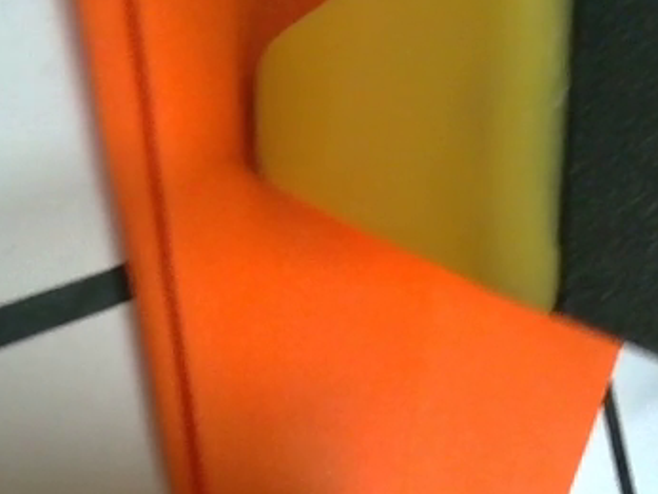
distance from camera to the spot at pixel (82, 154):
3.1 inches
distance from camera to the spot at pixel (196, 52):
3.3 inches
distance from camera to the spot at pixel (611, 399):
5.0 inches
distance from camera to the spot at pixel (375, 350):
3.8 inches
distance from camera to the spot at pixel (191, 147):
3.3 inches
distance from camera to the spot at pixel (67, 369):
3.0 inches
